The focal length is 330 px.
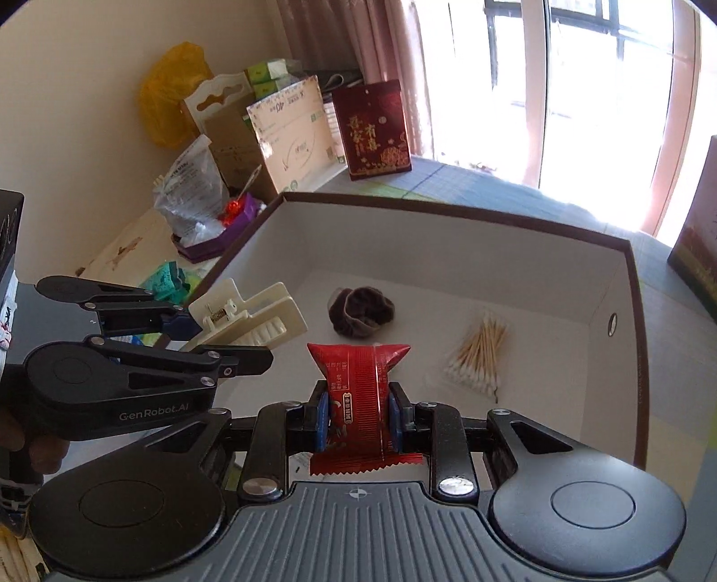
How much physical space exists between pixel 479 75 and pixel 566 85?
413 mm

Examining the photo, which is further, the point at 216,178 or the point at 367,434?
the point at 216,178

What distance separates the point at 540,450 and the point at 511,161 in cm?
173.9

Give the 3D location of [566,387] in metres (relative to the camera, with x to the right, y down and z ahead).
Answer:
(0.195, 0.073, 0.263)

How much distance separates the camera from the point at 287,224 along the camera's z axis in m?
0.36

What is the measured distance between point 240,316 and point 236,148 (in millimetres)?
1064

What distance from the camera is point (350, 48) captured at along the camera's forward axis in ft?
4.06

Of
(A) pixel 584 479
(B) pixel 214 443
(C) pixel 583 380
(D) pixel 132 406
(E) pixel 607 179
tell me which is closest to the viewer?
(A) pixel 584 479

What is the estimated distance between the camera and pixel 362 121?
0.46m

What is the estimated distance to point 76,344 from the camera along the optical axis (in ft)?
0.37

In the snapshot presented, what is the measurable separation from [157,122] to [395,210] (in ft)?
4.56

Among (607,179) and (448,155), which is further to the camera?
(448,155)

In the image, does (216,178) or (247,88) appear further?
(247,88)

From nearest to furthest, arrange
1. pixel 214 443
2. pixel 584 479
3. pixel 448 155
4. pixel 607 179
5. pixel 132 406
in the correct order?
pixel 584 479 → pixel 214 443 → pixel 132 406 → pixel 607 179 → pixel 448 155

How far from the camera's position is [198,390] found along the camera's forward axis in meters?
0.13

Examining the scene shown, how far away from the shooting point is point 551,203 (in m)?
0.44

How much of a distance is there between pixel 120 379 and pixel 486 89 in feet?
5.53

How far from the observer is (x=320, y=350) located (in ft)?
0.48

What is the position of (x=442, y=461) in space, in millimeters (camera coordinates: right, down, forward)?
(19, 34, 67)

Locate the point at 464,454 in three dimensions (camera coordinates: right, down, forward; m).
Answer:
(0.024, 0.033, 0.069)

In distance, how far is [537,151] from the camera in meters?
1.28

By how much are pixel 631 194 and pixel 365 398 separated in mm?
1705

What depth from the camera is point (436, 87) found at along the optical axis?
1.28m
